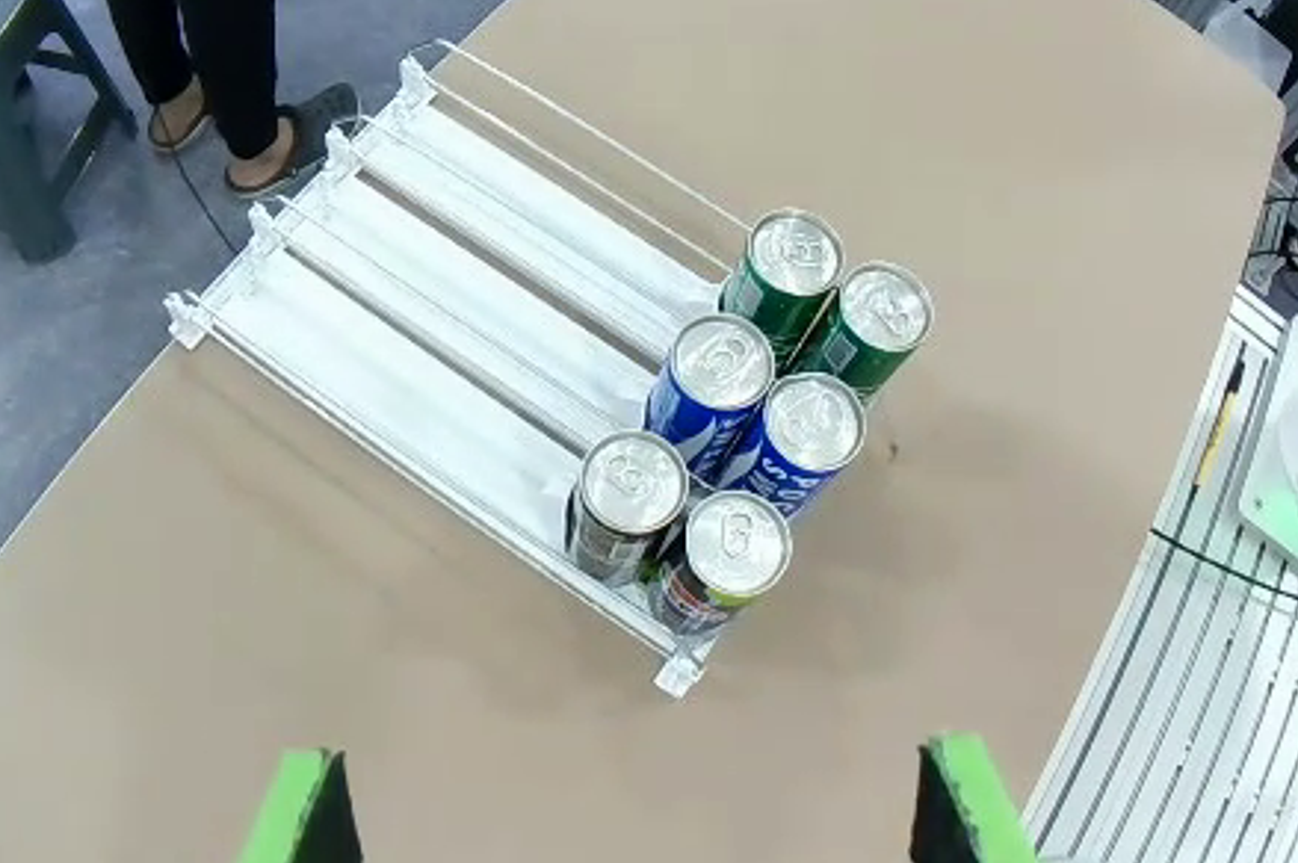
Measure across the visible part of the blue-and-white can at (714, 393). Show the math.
Actual size ≈ 4.8 cm
Edges: (665, 363), (750, 416)
Apparent size = √((750 - 665)² + (416 - 363)²) = 100 px
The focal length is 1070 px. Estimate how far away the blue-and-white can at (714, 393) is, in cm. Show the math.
Depth = focal length · actual size / apparent size = 1070 · 4.8 / 100 = 51.4 cm
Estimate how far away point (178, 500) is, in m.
0.588
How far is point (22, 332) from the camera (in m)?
1.508
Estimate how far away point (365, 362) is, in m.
0.628
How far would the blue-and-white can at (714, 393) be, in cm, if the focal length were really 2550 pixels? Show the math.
Depth = focal length · actual size / apparent size = 2550 · 4.8 / 100 = 122.4 cm
